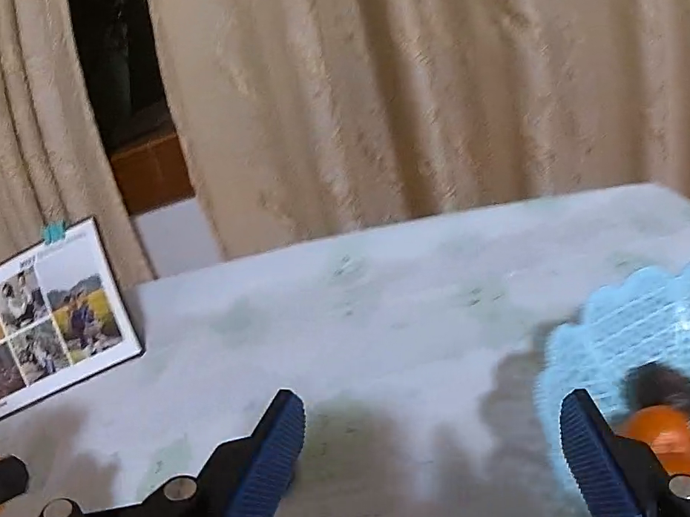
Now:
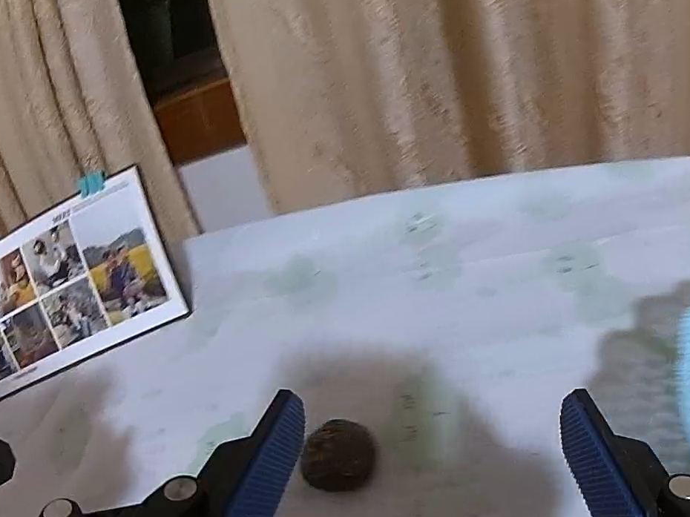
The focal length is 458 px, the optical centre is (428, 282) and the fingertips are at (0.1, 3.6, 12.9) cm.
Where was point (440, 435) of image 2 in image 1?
[352, 449]
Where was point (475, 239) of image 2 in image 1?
[395, 278]
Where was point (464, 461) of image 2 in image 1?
[372, 472]
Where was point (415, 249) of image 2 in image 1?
[342, 289]
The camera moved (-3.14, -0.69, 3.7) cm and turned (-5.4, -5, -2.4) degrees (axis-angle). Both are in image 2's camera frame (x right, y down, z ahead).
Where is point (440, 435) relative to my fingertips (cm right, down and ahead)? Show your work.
Same point in image 1: (352, 449)
Lens distortion: too large to triangulate
Depth ~ 22.7 cm
Right of the camera ~ 0.6 cm
Down from the camera ~ 7.9 cm
From the fingertips = (right, down, depth) - fingertips = (0.6, 7.9, 22.7) - (0.1, 3.6, 12.9) = (0.5, 4.3, 9.8) cm
Between the fingers? no
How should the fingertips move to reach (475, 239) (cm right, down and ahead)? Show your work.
Same point in image 1: (395, 278)
Lens distortion: small
Without the rotation = (395, 278) rotated by (5.4, 5, 2.4) degrees = (436, 234)
Disparity in x = 436 - 475 = -39 px
Pixels from centre = 436 - 428 = 8 px
Depth = (focal length * move right - pixels from centre * move ahead) / disparity = (458 * (-3.14) - 8 * 3.7) / (-39) = (-1438.12 - 29.6) / (-39) = -1467.72 / (-39) = 37.6 cm
Right of the camera = (x - centre x) * depth / focal length = (475 - 428) * 37.6 / 458 = 3.9 cm
Down from the camera = (y - centre y) * depth / focal length = (239 - 282) * 37.6 / 458 = -3.5 cm
From the fingertips = (right, down, depth) - fingertips = (3.9, -3.5, 37.6) - (0.1, 3.6, 12.9) = (3.8, -7.1, 24.7) cm
Between the fingers? no
